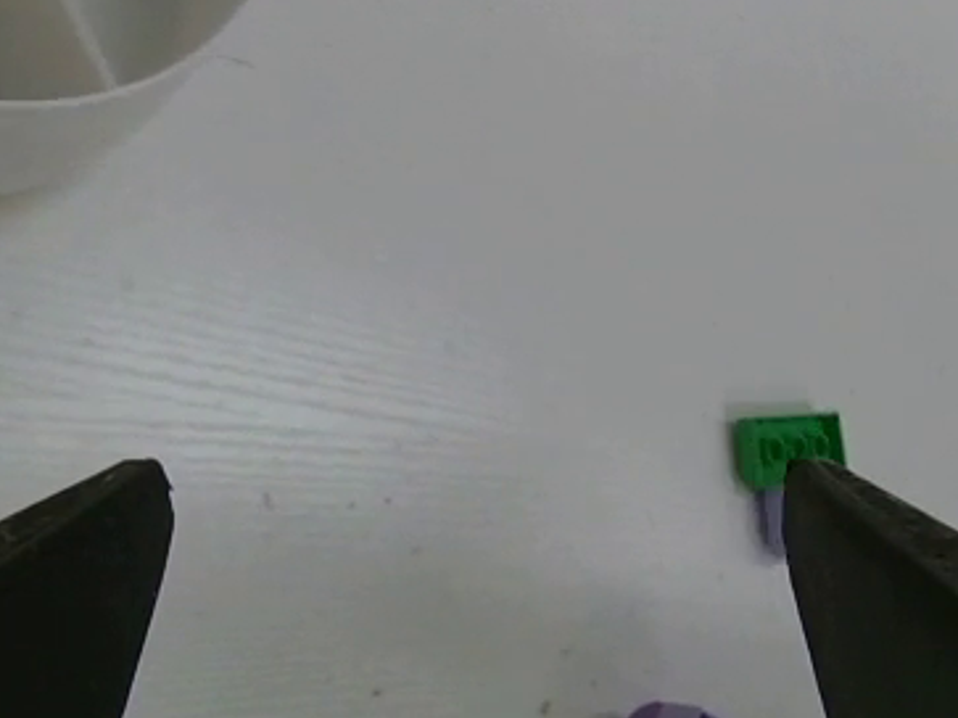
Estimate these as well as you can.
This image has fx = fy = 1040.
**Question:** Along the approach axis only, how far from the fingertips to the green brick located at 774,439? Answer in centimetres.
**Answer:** 18.5 cm.

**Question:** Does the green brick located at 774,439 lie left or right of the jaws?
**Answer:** Right.

